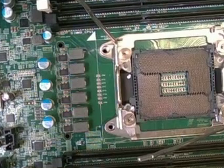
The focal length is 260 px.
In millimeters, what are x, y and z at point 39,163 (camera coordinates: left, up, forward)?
(53, -58, 181)

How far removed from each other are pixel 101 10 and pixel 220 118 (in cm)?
11.6

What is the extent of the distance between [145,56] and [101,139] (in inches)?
2.67

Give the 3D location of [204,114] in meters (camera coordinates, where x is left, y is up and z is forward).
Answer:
(-0.066, -0.022, 0.194)

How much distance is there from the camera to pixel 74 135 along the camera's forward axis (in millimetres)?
186

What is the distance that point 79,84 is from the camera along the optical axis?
0.182 m

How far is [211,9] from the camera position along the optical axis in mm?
201

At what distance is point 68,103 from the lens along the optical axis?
7.35 inches

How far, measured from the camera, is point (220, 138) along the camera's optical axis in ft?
0.640

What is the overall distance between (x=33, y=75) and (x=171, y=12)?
11.0 centimetres

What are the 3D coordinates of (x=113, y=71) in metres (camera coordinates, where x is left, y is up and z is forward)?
(-0.001, 0.008, 0.192)

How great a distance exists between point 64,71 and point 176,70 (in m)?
0.081

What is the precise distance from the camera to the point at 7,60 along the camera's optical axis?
0.185m

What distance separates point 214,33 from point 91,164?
0.130 m

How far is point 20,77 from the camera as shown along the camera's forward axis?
18.5cm

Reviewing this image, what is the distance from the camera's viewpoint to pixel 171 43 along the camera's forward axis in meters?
0.197

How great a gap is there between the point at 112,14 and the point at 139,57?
0.121 feet

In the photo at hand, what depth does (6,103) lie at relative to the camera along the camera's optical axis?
0.600 ft
